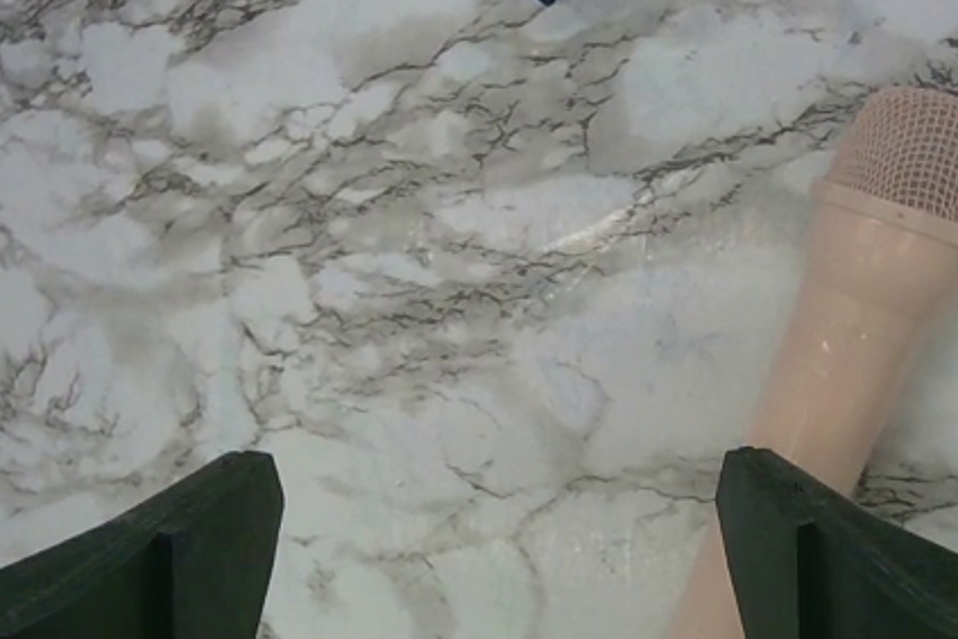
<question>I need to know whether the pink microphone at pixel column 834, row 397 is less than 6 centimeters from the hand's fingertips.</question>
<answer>no</answer>
